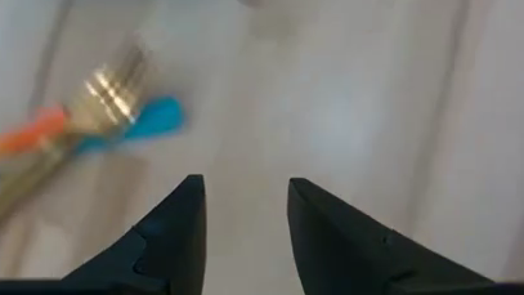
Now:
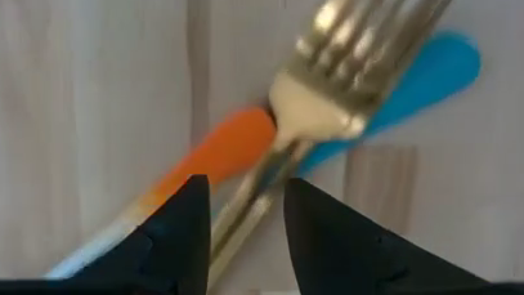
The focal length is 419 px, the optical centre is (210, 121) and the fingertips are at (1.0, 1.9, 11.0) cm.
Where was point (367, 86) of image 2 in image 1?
[121, 112]
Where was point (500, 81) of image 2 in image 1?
[200, 130]
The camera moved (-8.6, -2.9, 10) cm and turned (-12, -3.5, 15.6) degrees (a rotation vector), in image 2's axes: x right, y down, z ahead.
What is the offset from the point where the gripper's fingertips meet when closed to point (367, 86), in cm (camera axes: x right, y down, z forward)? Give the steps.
Same point in image 1: (121, 112)
Lens distortion: small
With the camera's turn undone = (121, 112) rotated by (12, 3.5, -15.6) degrees = (135, 46)
Disparity in x = 135 - 367 = -232 px
Pixels from centre = 135 - 210 = -75 px
Depth = (focal length * move right - pixels from centre * move ahead) / disparity = (419 * (-8.6) - (-75) * 10) / (-232) = (-3603.4 - (-750)) / (-232) = -2853.4 / (-232) = 12.3 cm
Right of the camera = (x - centre x) * depth / focal length = (367 - 210) * 12.3 / 419 = 4.6 cm
Down from the camera = (y - centre y) * depth / focal length = (86 - 121) * 12.3 / 419 = -1.0 cm
From the fingertips = (right, down, depth) - fingertips = (4.6, -1.0, 12.3) - (1.0, 1.9, 11.0) = (3.6, -2.9, 1.3) cm
If I closed now, would that point be between the fingertips? no
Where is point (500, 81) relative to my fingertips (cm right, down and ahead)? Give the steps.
Same point in image 1: (200, 130)
Lens distortion: small
With the camera's turn undone = (200, 130) rotated by (12, 3.5, -15.6) degrees = (216, 41)
Disparity in x = 216 - 500 = -284 px
Pixels from centre = 216 - 210 = 6 px
Depth = (focal length * move right - pixels from centre * move ahead) / disparity = (419 * (-8.6) - 6 * 10) / (-284) = (-3603.4 - 60) / (-284) = -3663.4 / (-284) = 12.9 cm
Right of the camera = (x - centre x) * depth / focal length = (500 - 210) * 12.9 / 419 = 8.9 cm
Down from the camera = (y - centre y) * depth / focal length = (81 - 121) * 12.9 / 419 = -1.2 cm
From the fingertips = (right, down, depth) - fingertips = (8.9, -1.2, 12.9) - (1.0, 1.9, 11.0) = (7.9, -3.1, 1.9) cm
If I closed now, would that point be between the fingertips? no
